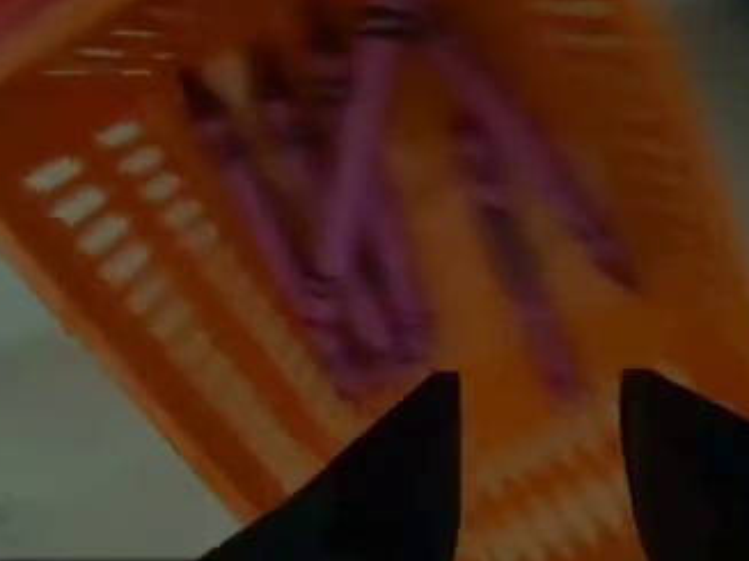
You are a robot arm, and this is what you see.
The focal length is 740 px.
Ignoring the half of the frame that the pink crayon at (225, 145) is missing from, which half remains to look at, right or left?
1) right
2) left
2
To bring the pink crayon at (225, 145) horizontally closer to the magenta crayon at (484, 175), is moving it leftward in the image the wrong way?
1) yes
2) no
1
